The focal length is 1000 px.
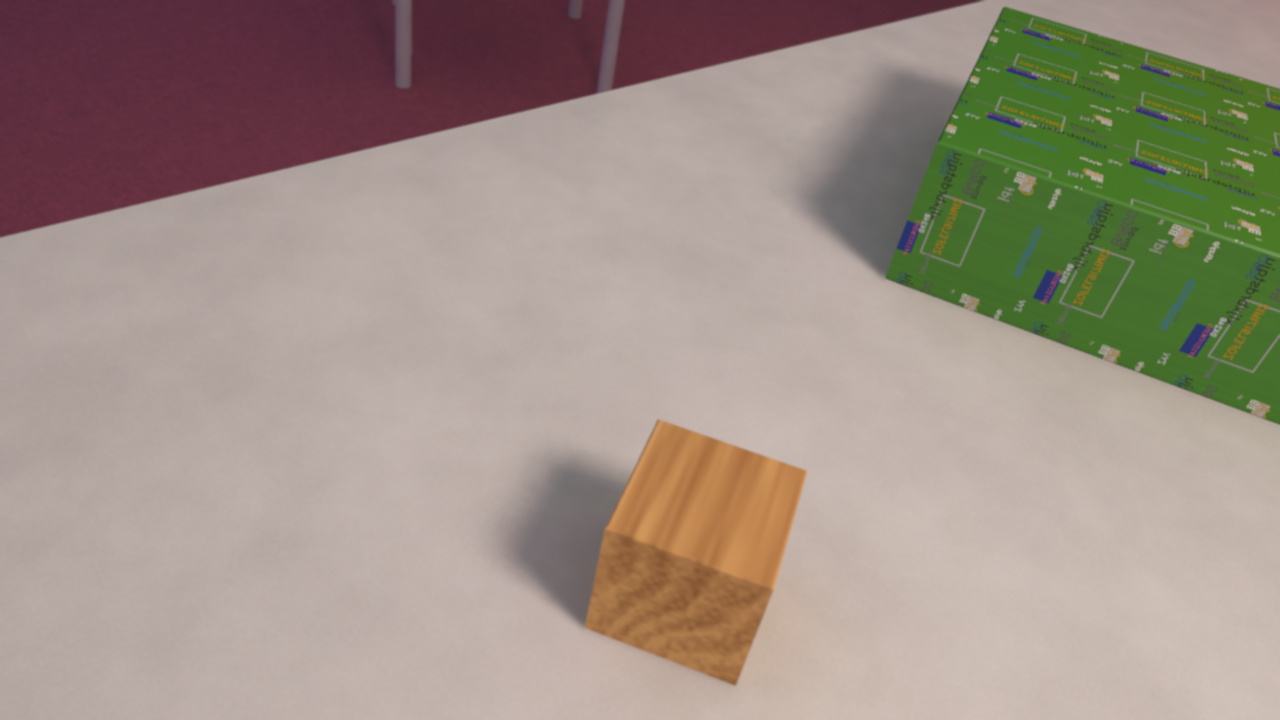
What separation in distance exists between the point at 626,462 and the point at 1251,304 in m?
0.218

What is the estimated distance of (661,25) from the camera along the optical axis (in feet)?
7.428

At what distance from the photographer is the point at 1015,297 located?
1.204ft

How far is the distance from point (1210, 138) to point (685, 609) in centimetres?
29.9

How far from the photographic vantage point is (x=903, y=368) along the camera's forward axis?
1.130ft

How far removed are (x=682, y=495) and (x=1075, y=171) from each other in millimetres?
205

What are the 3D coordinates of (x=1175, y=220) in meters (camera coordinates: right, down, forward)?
(0.176, -0.046, 0.330)

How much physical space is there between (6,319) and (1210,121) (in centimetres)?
43.6

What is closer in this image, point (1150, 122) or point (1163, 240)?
point (1163, 240)

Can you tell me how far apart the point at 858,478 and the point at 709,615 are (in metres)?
0.091

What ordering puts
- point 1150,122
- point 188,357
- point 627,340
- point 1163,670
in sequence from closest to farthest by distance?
point 1163,670
point 188,357
point 627,340
point 1150,122

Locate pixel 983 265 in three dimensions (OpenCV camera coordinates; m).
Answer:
(0.125, -0.034, 0.365)

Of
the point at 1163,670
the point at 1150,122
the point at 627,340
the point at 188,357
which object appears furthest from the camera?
the point at 1150,122

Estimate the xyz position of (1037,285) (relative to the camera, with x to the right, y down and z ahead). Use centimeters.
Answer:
(14.3, -2.7, 36.1)

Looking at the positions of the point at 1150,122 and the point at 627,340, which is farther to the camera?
the point at 1150,122

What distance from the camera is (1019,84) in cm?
39.8

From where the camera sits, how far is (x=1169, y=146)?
374 millimetres

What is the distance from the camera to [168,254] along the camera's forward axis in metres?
0.330

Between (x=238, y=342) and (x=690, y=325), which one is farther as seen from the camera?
(x=690, y=325)

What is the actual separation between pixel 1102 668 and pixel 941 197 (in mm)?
169

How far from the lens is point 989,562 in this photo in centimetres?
28.2

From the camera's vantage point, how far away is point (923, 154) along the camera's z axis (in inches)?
18.61

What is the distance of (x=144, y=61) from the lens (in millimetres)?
1773
